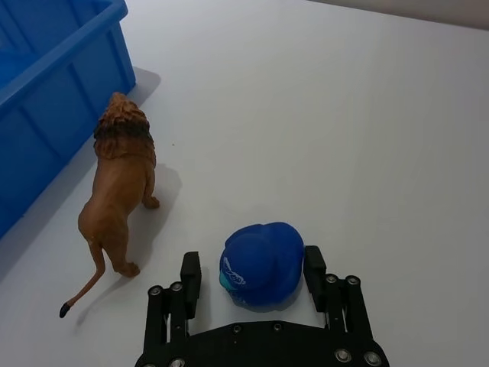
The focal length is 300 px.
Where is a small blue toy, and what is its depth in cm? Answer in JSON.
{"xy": [260, 265], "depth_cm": 15.1}
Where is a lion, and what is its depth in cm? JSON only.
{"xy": [124, 144], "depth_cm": 16.5}
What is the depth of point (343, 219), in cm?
20.6
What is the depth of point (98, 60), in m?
0.23
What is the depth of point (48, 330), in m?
0.16
